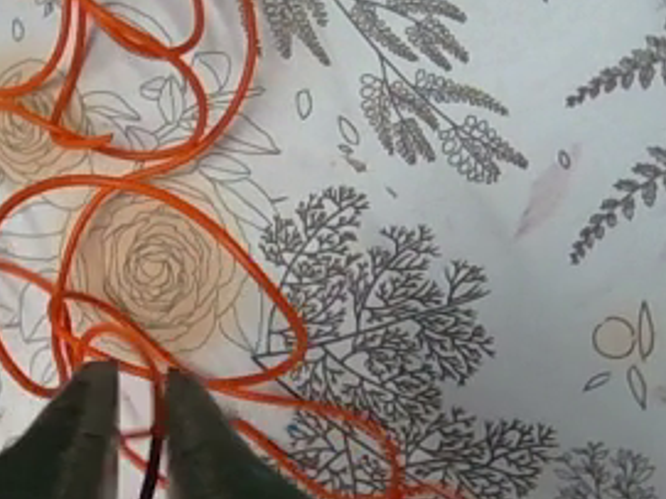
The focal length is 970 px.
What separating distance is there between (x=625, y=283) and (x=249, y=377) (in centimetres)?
7.3

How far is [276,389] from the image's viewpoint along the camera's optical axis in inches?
7.81

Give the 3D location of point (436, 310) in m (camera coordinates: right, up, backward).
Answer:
(0.019, -0.012, -0.191)

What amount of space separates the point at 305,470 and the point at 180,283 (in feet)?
0.15

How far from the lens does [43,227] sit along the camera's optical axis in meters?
0.20

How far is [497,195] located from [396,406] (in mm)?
45

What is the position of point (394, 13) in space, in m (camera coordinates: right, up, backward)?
(0.011, 0.044, -0.188)

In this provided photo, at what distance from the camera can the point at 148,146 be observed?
0.20 metres

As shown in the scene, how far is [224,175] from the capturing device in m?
0.20

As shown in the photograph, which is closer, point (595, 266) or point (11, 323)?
point (595, 266)

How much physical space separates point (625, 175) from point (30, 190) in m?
0.12

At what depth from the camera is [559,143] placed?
18.5 centimetres

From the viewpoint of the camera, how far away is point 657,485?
187 mm

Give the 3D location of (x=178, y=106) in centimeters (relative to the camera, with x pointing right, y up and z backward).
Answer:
(-3.2, 2.9, -19.7)

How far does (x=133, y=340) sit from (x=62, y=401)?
0.08 meters

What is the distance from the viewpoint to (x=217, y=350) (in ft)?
0.66

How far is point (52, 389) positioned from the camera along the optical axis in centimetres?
20.8

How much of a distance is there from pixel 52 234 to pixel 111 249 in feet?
0.05

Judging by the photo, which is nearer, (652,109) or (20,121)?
(652,109)

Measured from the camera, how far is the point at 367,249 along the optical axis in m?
0.19
